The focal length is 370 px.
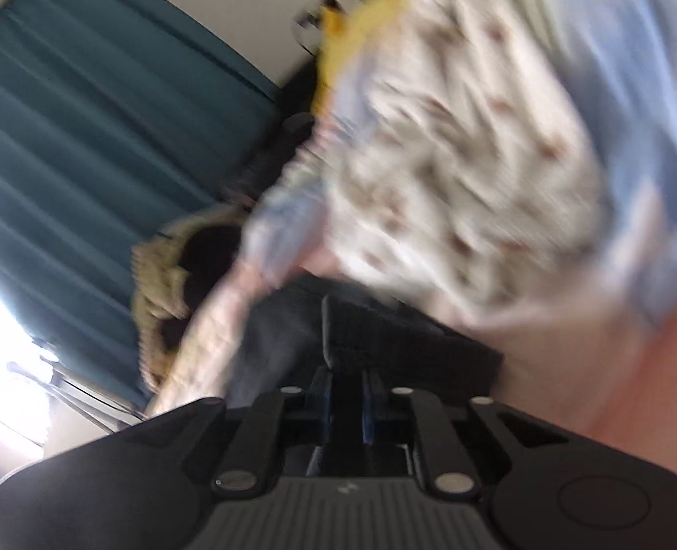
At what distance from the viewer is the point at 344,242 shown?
0.451m

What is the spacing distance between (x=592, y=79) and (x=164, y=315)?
1449 mm

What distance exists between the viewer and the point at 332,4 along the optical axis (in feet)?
2.269

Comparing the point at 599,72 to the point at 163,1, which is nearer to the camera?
the point at 599,72

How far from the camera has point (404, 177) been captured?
0.302 metres

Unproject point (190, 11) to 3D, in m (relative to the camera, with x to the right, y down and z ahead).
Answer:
(-0.751, -1.337, 1.398)

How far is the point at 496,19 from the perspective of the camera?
235 millimetres

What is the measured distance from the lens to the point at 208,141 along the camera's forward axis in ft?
5.370

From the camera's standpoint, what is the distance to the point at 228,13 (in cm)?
133.8

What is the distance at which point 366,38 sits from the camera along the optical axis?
0.543 meters

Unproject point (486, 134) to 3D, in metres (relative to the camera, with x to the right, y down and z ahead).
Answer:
(0.121, -0.116, 0.271)

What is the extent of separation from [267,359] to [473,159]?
314 mm

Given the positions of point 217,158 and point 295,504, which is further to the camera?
point 217,158

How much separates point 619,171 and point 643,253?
0.059 m

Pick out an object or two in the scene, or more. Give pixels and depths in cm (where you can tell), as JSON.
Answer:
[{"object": "white patterned garment", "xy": [453, 166], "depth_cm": 27.8}, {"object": "light blue cloth", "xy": [661, 116]}, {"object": "pink sheet", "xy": [651, 413], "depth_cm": 12.5}]

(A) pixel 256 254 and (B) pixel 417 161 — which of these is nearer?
(B) pixel 417 161

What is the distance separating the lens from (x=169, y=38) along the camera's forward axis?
56.70 inches

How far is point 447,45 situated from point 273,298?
1.148 feet
